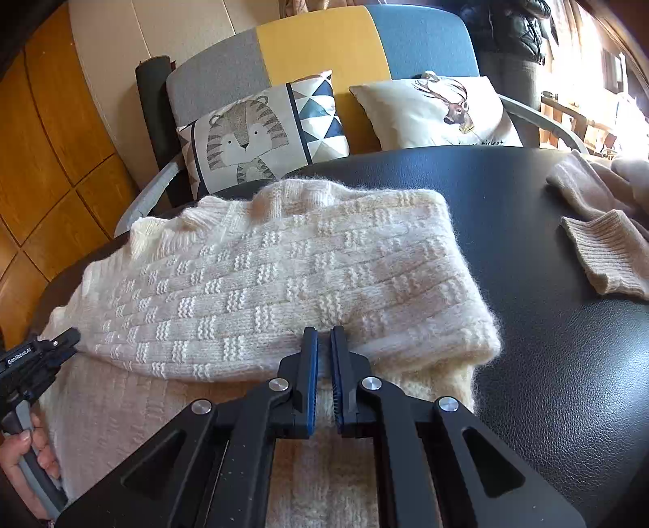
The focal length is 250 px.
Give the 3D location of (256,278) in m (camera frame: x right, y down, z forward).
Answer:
(-0.039, 0.006, 0.151)

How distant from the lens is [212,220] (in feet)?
0.706

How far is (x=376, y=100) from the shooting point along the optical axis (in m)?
0.568

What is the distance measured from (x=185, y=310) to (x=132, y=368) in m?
0.063

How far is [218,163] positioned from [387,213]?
2.104ft

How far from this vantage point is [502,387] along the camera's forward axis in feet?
0.307

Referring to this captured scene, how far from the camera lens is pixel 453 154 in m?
0.256

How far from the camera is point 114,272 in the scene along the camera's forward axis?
8.61 inches

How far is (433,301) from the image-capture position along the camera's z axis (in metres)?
0.104

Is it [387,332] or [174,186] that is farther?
[174,186]

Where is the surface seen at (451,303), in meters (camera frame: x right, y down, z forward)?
(0.058, 0.016, 0.099)

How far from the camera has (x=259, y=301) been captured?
0.451ft

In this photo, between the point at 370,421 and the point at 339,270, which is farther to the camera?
the point at 339,270

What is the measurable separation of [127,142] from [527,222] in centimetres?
154.4

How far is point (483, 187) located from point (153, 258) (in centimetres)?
33.8

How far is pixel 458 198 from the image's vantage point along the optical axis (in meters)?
0.198

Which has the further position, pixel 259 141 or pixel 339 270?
pixel 259 141
